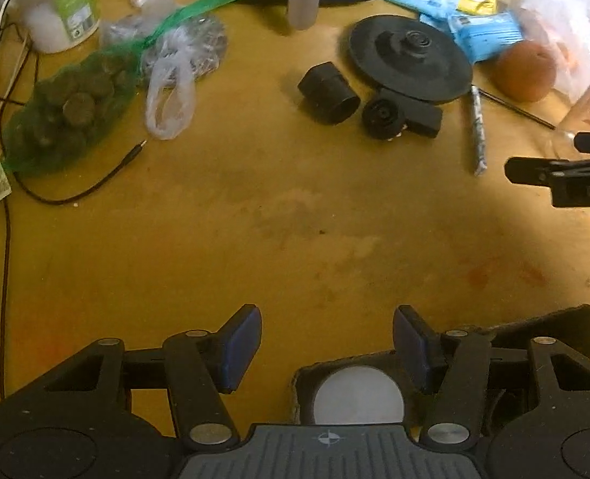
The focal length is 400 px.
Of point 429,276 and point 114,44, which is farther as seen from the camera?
point 114,44

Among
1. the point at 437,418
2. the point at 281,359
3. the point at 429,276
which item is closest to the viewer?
the point at 437,418

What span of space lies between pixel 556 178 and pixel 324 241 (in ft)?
0.60

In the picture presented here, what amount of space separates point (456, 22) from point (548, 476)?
525 millimetres

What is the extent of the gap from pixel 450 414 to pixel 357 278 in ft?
0.82

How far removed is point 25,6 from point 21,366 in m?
0.38

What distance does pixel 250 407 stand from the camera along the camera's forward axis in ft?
0.88

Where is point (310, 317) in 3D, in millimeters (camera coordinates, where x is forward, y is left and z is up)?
(298, -11, -59)

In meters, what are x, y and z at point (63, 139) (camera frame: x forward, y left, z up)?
(0.308, 0.209, 0.086)

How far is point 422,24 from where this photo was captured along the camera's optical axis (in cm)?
43.4

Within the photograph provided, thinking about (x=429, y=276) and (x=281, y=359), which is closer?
(x=281, y=359)

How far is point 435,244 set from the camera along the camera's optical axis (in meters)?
0.33

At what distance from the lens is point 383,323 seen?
0.30 meters

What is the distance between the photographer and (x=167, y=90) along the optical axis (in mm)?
364

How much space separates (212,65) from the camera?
38.6 centimetres

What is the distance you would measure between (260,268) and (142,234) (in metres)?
0.10

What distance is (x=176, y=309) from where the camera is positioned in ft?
0.95

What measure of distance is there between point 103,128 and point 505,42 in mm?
484

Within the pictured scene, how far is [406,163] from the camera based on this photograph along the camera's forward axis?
1.194 feet

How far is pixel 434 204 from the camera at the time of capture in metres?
0.35

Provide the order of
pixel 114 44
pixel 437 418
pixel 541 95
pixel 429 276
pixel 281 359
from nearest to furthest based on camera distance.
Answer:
pixel 437 418 < pixel 281 359 < pixel 429 276 < pixel 114 44 < pixel 541 95

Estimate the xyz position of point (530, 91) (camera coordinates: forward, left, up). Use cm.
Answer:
(39.4, -27.8, 17.6)

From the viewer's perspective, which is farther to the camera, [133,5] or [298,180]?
[133,5]
